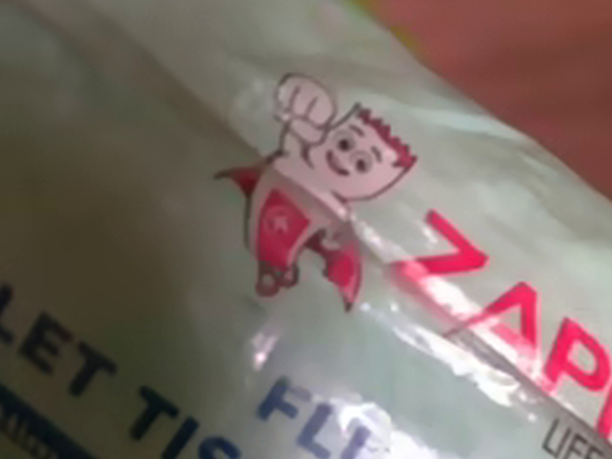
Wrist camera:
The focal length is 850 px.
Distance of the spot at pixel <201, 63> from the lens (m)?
0.066 meters

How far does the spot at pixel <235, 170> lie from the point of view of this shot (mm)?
62 millimeters

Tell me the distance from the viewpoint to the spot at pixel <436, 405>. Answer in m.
0.060 meters

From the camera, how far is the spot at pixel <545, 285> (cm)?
6.8 centimeters

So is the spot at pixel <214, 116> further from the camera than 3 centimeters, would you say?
yes

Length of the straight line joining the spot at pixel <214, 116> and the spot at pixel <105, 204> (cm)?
1.0 centimeters

